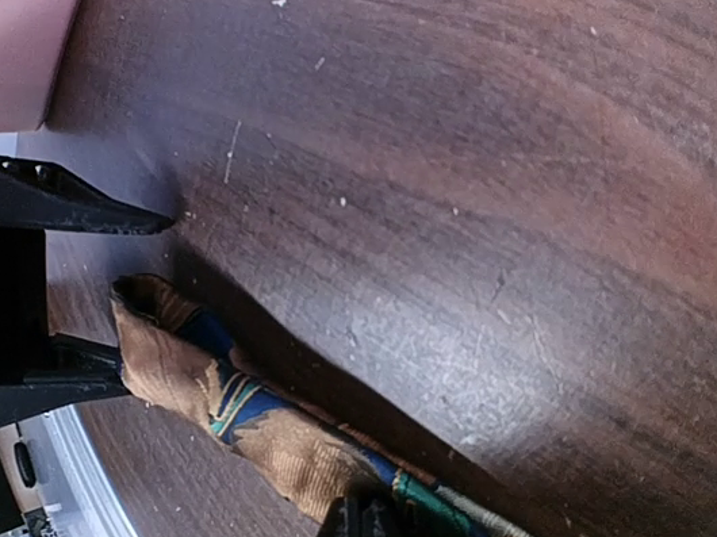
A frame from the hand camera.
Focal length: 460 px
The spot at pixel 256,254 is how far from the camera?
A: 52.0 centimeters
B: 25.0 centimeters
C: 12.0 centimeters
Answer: C
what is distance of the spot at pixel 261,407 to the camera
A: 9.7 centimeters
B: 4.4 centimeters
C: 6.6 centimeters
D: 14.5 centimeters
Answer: A
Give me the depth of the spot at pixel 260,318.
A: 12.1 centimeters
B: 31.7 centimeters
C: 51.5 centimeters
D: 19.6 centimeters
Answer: A
